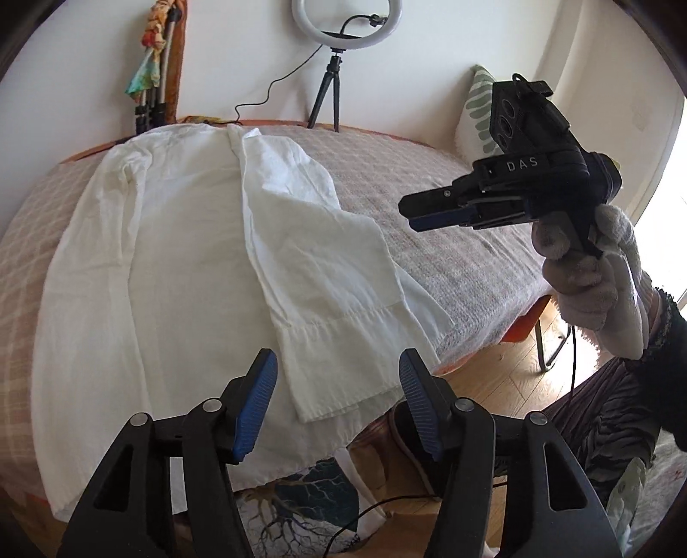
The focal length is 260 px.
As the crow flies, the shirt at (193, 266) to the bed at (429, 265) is nine inches.
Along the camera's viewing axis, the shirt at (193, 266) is eight inches out.
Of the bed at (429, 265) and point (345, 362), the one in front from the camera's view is point (345, 362).
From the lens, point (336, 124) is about twenty-three inches away.
